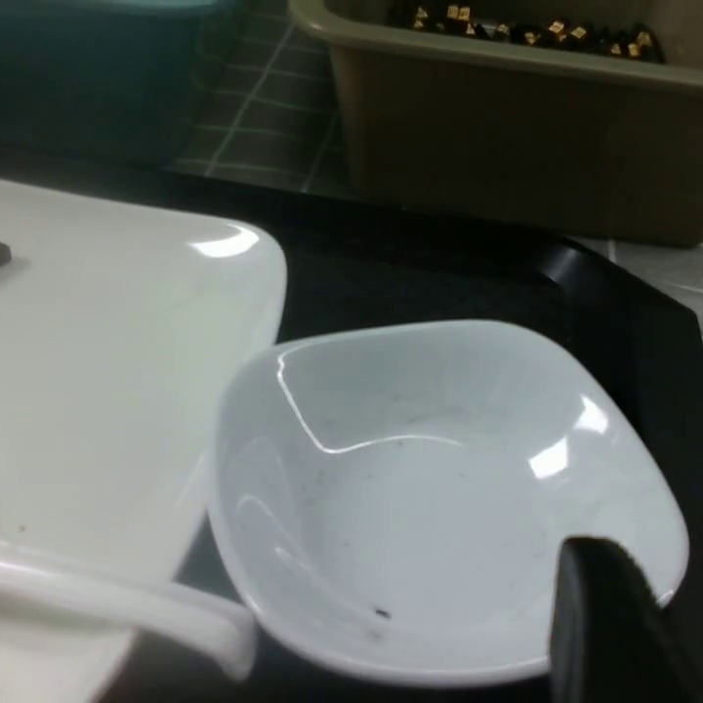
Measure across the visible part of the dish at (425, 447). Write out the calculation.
Real size ≈ 13.3 cm
Opposite edges: (213, 531), (664, 480)
Size in the image = √((664 − 213)² + (531 − 480)²) = 454 px
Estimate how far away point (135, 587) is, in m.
0.239
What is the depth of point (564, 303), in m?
0.380
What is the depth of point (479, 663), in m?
0.222
